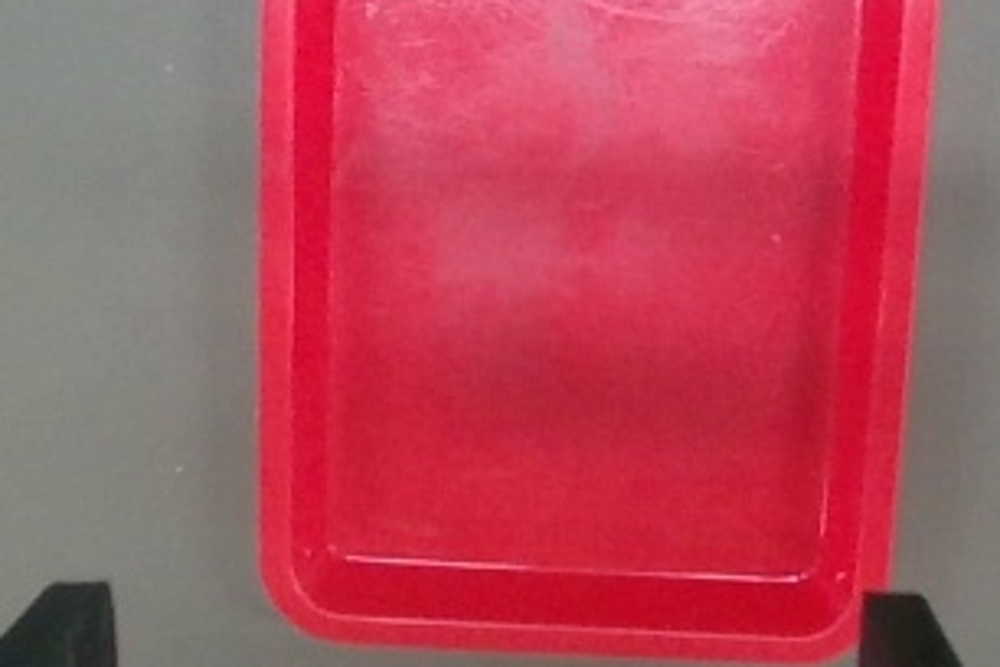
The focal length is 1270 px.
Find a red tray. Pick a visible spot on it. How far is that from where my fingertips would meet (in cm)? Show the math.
Where the fingertips would meet: pixel (500, 619), depth ≈ 16.4 cm
Red tray: pixel (599, 102), depth ≈ 52.6 cm
Ahead = object depth - fingertip depth = 52.6 - 16.4 = 36.2 cm
Right of the fingertips ≈ 1.8 cm
Down from the fingertips ≈ -8.3 cm
Distance = sqrt(ahead^2 + right^2 + down^2) = sqrt(36.2^2 + 1.8^2 + (-8.3)^2) = 37.2 cm
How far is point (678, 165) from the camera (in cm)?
53.0
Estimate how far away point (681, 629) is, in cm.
52.9
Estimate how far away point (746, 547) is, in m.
0.552
